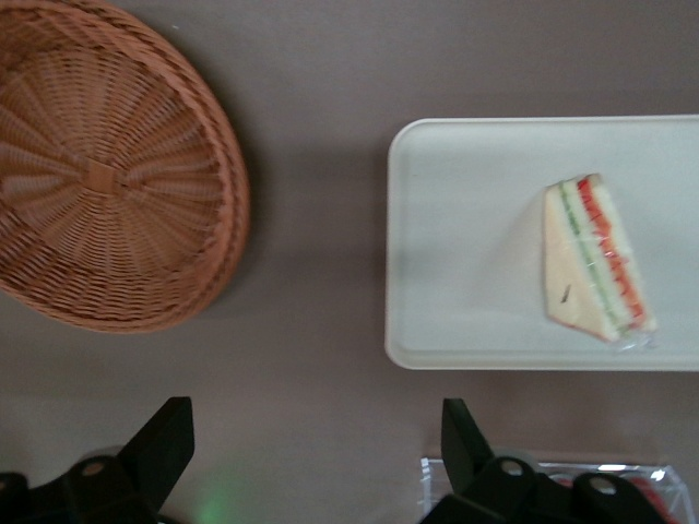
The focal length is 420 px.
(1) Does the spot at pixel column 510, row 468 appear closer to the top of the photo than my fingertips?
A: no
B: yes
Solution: A
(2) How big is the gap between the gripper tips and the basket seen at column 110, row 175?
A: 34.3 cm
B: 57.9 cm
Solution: A
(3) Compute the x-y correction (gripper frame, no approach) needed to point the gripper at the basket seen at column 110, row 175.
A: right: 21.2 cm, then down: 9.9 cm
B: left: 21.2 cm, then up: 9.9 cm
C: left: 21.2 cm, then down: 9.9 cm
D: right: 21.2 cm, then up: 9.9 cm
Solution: B
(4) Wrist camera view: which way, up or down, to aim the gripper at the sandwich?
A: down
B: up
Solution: B
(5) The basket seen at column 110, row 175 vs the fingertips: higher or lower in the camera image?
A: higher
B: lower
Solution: A
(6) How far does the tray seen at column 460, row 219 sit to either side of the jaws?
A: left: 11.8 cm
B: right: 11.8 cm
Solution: B
